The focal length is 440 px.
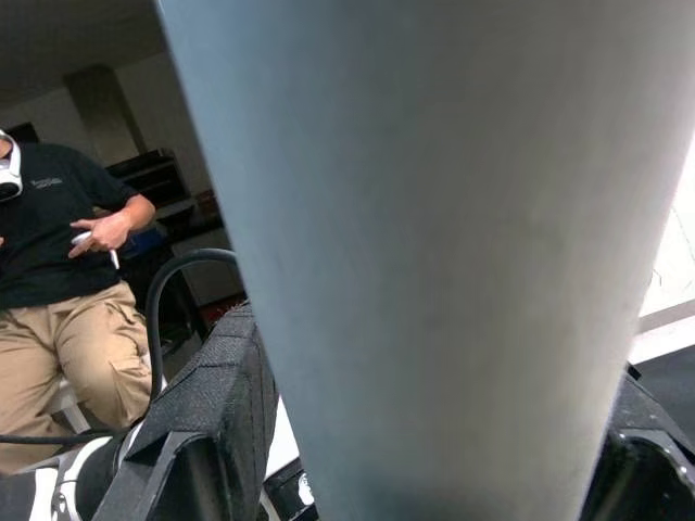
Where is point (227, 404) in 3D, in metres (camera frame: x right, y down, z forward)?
(-0.018, 0.022, 0.066)

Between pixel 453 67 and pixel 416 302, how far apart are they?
0.024m

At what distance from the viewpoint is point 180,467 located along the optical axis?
0.198 ft

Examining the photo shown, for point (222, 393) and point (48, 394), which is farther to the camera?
point (48, 394)

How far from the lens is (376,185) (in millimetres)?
41

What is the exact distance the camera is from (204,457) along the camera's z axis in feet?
0.205

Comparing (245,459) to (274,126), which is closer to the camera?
(274,126)

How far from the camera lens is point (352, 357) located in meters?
0.053

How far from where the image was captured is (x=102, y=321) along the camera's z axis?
1218 mm

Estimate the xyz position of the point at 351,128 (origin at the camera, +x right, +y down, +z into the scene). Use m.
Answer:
(0.000, -0.011, 0.039)

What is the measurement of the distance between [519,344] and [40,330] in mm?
1445

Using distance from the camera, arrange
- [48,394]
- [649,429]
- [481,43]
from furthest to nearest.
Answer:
[48,394], [649,429], [481,43]

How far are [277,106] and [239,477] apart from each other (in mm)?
56

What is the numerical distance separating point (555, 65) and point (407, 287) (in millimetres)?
24

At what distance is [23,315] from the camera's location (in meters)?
1.183

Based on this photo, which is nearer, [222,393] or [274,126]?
[274,126]

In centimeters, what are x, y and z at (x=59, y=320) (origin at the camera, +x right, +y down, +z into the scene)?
(-79.9, 18.1, 121.2)

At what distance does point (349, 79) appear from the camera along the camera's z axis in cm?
3.8

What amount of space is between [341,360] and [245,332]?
1.19 inches

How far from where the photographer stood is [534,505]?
2.41 inches

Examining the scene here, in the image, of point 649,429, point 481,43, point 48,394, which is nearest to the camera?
point 481,43

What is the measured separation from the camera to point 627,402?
66mm

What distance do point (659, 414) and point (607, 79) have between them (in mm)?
53
